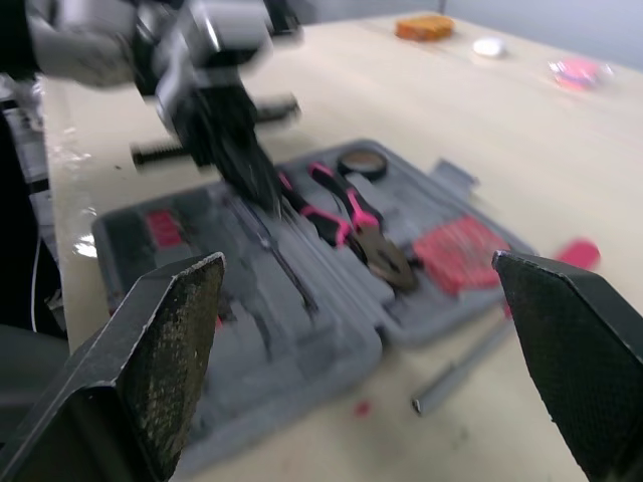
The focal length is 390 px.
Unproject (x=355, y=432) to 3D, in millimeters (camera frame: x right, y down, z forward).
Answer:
(16, 92, 188)

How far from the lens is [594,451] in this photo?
2.57 inches

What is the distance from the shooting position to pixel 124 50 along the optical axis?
0.915ft

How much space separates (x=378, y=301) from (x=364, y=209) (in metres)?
0.08

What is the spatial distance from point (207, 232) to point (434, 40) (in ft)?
2.14

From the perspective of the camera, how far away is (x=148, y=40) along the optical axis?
10.63 inches

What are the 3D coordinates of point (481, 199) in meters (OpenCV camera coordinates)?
(0.139, -0.035, 0.345)

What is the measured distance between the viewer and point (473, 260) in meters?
0.25

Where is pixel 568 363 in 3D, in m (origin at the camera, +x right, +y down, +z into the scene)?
(0.045, 0.023, 0.072)

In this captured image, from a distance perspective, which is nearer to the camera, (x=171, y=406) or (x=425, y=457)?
(x=171, y=406)

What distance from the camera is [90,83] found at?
0.29 metres

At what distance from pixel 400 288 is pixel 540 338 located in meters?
0.16

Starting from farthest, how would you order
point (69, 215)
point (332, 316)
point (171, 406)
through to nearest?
point (69, 215) > point (332, 316) > point (171, 406)

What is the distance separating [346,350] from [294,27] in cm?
20.8

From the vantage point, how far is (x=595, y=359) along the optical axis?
65 mm

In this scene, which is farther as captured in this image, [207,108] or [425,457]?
[207,108]

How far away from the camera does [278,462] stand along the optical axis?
0.576 feet

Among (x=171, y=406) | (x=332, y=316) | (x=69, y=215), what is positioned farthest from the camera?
(x=69, y=215)

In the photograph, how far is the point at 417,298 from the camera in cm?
24.1

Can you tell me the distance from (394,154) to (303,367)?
0.22 m

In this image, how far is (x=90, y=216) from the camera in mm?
317

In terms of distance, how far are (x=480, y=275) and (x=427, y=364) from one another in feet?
0.22

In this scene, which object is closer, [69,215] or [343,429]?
[343,429]
